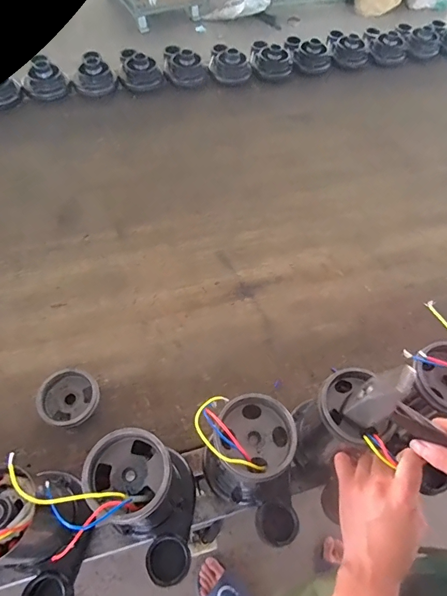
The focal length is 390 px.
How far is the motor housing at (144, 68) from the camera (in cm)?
109.3
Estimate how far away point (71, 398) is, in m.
0.593
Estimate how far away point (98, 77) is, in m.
1.026
